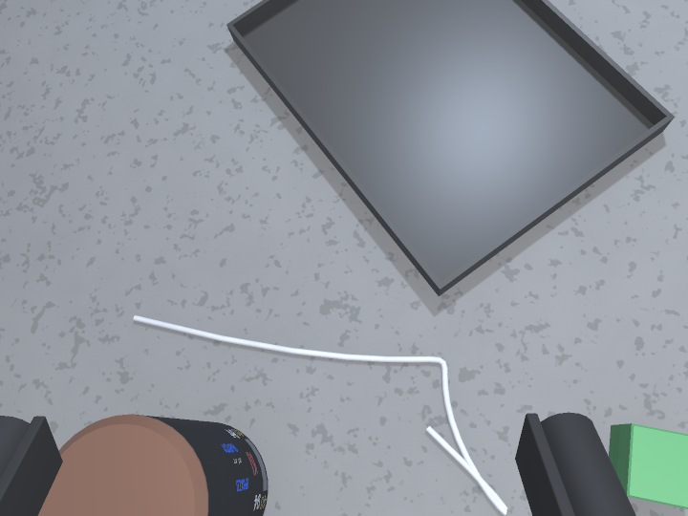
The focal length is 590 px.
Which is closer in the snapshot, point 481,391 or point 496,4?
point 481,391

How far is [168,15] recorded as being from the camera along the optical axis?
0.44m

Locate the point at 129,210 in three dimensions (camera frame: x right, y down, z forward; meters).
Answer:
(-0.144, -0.032, 0.399)

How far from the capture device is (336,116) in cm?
39.9

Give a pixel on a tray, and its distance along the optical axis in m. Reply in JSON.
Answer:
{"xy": [451, 113], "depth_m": 0.390}

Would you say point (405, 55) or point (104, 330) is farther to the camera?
point (405, 55)

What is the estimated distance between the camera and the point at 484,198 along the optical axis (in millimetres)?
370

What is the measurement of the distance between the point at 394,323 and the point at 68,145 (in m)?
0.26

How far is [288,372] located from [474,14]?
27.2 centimetres

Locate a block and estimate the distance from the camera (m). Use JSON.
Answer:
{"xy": [651, 463], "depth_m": 0.287}

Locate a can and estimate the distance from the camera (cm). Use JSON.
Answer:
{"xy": [158, 470], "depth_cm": 23.9}

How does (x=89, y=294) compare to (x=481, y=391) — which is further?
(x=89, y=294)

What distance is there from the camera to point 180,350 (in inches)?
14.43

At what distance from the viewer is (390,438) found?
337mm

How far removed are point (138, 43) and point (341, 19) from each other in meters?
0.15

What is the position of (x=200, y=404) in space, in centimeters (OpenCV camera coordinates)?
(-8.6, 8.8, 35.5)

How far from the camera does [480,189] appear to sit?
0.37 meters

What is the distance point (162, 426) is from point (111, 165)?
9.03 inches

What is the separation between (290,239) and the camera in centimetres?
38.0

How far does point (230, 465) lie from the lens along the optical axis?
0.910 ft
